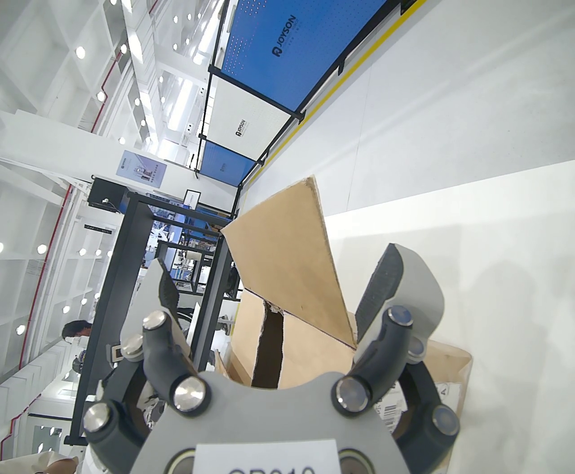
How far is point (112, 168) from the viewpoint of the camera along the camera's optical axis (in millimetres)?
2780

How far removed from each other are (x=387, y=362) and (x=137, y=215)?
0.764 metres

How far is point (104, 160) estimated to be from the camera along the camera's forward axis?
2757 millimetres

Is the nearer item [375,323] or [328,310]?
[375,323]

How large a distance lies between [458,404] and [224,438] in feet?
0.866

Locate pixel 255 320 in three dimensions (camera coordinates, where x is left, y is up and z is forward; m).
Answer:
(0.041, -0.131, 0.326)

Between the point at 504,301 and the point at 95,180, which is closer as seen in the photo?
the point at 504,301

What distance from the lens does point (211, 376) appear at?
0.205ft

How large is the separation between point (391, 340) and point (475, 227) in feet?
0.820

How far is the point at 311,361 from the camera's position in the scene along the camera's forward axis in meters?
0.187

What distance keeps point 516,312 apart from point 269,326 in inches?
10.35

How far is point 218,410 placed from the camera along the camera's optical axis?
0.055 metres

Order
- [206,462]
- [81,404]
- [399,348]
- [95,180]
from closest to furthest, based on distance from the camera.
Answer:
[206,462], [399,348], [81,404], [95,180]

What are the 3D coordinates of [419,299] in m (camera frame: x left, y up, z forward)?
(-0.049, -0.023, 0.076)

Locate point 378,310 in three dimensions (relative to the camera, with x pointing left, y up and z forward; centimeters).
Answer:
(-3.5, -2.8, 8.0)

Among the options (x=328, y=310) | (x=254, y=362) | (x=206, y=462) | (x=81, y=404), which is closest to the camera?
(x=206, y=462)

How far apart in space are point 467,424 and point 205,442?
280mm

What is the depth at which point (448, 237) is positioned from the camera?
0.258m

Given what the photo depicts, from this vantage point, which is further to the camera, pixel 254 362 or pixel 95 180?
pixel 95 180

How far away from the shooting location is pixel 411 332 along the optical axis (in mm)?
71

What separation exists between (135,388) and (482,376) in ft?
0.939

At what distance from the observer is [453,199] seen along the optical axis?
0.860ft

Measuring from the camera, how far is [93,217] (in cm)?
385.0
